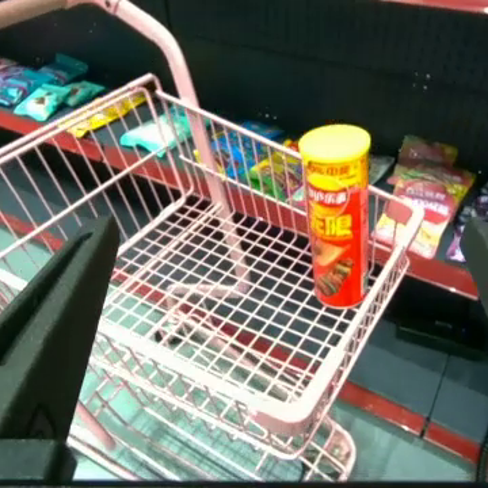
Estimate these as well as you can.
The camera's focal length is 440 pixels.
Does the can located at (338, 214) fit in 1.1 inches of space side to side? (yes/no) no
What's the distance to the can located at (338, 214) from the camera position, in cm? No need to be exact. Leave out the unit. 45
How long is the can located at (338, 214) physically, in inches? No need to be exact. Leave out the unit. 8
